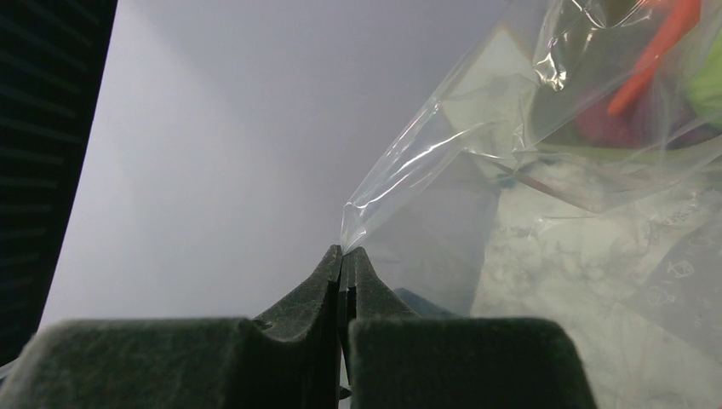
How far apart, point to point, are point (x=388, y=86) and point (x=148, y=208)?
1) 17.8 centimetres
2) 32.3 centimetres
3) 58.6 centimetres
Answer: 3
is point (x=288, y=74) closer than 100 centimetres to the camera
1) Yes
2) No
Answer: 1
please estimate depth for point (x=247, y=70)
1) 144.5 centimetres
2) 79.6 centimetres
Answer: 2
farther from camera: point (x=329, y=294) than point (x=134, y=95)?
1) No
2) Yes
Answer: 1
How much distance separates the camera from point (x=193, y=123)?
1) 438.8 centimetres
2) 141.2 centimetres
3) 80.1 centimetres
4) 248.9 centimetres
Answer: 3
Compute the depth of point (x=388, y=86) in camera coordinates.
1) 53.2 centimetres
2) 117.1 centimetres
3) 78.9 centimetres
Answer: 3
